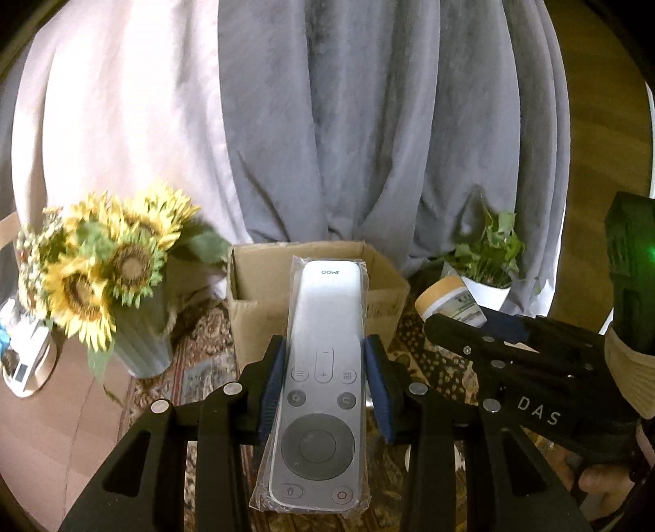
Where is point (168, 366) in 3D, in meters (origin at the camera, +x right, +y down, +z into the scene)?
(-0.247, 0.142, 0.326)

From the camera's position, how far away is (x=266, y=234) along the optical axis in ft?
1.556

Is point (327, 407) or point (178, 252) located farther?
point (178, 252)

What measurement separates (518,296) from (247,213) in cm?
57.5

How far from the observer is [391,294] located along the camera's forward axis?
0.316 m

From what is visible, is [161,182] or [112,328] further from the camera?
[161,182]

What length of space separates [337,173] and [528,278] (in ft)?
1.370

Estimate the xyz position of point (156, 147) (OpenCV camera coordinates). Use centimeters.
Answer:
(-24.4, -19.0, 27.2)

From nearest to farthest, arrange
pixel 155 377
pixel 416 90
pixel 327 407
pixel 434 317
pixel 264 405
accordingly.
pixel 264 405 → pixel 327 407 → pixel 434 317 → pixel 416 90 → pixel 155 377

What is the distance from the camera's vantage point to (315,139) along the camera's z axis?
1.097ft

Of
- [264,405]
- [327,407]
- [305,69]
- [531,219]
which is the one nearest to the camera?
[264,405]

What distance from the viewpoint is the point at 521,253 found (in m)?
0.381

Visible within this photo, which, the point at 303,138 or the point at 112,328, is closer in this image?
the point at 112,328

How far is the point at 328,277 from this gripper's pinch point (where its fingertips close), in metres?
0.037

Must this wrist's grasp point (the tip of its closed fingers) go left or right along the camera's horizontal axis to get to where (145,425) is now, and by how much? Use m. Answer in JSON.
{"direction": "left", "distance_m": 0.053}

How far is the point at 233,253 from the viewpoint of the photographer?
1.211ft

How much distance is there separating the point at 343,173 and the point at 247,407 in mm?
364

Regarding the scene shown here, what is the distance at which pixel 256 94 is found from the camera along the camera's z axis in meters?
0.273

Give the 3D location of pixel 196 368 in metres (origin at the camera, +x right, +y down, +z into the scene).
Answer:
(-0.196, 0.141, 0.335)

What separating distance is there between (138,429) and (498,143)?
0.525m

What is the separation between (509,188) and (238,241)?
1.659ft

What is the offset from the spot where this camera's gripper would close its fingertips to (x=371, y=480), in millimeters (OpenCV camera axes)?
(56, 203, 90)

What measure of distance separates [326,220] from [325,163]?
0.099 meters

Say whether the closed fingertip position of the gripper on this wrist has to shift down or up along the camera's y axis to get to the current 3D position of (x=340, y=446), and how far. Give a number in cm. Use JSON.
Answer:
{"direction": "down", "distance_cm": 3.1}

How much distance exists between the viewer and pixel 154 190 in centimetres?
24.9

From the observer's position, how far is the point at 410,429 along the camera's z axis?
6.3cm

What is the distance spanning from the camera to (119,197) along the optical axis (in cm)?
28.9
